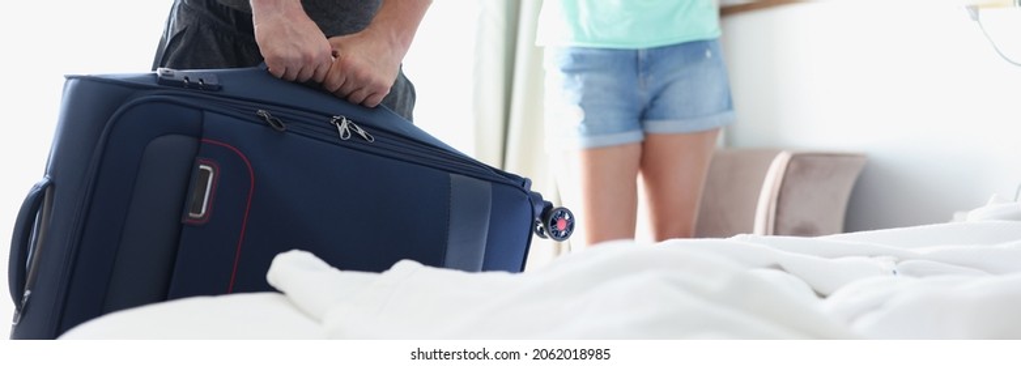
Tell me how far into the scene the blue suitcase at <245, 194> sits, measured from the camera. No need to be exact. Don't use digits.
Two hundred centimetres.
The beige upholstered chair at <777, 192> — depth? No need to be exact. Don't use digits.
Four hundred eleven centimetres.
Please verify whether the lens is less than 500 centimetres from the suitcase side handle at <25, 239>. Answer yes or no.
Yes.
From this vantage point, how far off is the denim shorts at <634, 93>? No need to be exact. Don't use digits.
Three hundred twenty-one centimetres.
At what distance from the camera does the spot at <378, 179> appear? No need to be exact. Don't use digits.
Two hundred eight centimetres.
